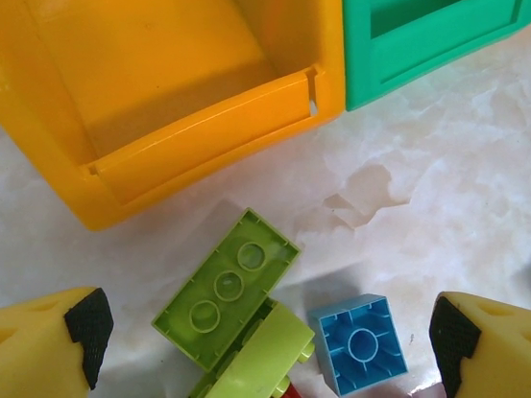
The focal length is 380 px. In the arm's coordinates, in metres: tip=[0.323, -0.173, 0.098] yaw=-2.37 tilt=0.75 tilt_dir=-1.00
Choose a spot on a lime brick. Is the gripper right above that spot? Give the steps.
Lime brick: pixel (229, 288)
Spot straight below the gripper: (238, 295)
Error right in the image ~ -0.003 m
Error up in the image ~ 0.003 m
Image right, in the arm's axes = (cos(yaw), sin(yaw)) = (cos(-2.37), sin(-2.37)) = (-0.717, -0.697)
Image up, in the arm's axes = (-sin(yaw), cos(yaw)) = (0.697, -0.717)
Move = error right * image right + error up * image up = -0.003 * (-0.717, -0.697) + 0.003 * (0.697, -0.717) = (0.004, 0.000) m
New position = tip + move = (0.323, -0.173) + (0.004, 0.000) = (0.327, -0.173) m
Length of the move = sqrt(0.004**2 + 0.000**2) = 0.004 m
Lined up (within 0.02 m)? 0.004 < 0.02, so yes
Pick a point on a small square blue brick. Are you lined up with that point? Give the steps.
Small square blue brick: pixel (359, 341)
Spot straight below the gripper: (238, 295)
Error right in the image ~ 0.053 m
Error up in the image ~ -0.019 m
Image right, in the arm's axes = (cos(yaw), sin(yaw)) = (cos(-2.37), sin(-2.37)) = (-0.717, -0.697)
Image up, in the arm's axes = (-sin(yaw), cos(yaw)) = (0.697, -0.717)
Move = error right * image right + error up * image up = 0.053 * (-0.717, -0.697) + (-0.019) * (0.697, -0.717) = (-0.051, -0.023) m
New position = tip + move = (0.323, -0.173) + (-0.051, -0.023) = (0.272, -0.196) m
Length of the move = sqrt((-0.051)**2 + (-0.023)**2) = 0.056 m
Lined up (within 0.02 m)? 0.056 >= 0.02, so no
